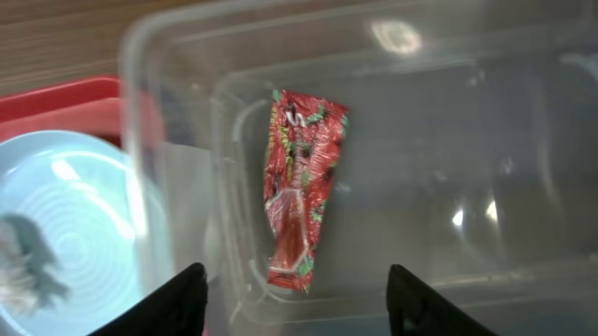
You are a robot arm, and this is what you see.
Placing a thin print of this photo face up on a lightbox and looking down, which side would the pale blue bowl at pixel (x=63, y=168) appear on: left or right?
left
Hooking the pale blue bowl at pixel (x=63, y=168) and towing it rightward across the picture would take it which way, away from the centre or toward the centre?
toward the centre
